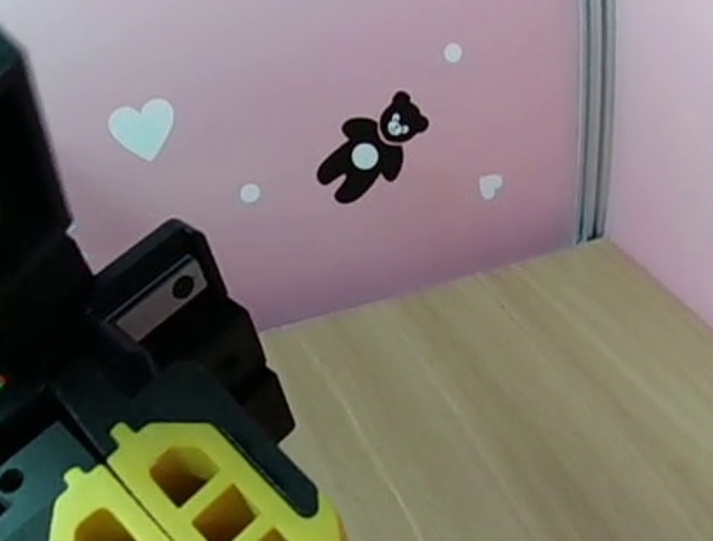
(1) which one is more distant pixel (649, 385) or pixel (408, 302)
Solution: Pixel (408, 302)
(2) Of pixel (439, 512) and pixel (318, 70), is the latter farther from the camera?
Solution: Yes
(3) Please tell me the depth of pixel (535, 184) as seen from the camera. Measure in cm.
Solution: ~93.8 centimeters
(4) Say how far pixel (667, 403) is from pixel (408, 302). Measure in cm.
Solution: ~31.9 centimeters
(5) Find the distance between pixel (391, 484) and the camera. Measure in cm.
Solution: ~61.8 centimeters
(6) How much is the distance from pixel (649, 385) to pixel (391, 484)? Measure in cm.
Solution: ~29.1 centimeters
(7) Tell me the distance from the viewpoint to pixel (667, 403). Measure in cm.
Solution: ~67.6 centimeters
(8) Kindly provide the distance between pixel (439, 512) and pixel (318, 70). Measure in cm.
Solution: ~46.7 centimeters
